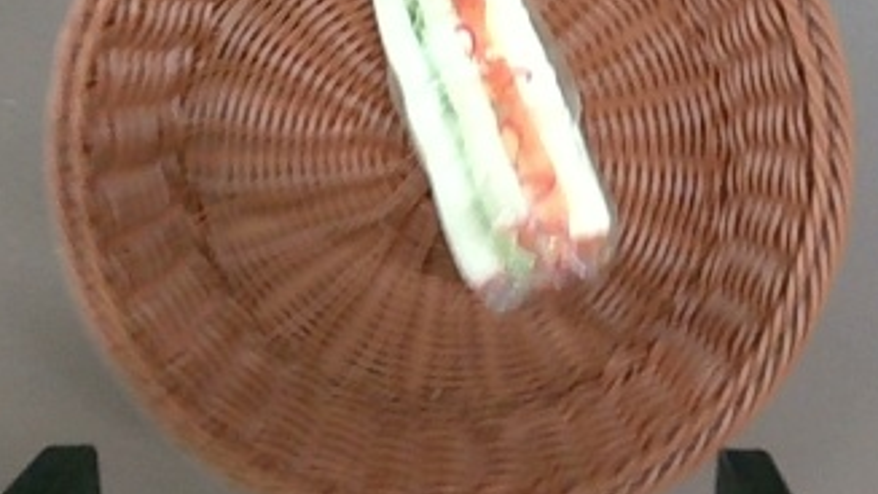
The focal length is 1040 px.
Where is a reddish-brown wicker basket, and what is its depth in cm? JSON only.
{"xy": [267, 285], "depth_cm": 42.3}
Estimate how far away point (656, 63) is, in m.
0.413
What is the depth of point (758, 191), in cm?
40.5
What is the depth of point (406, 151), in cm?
41.4
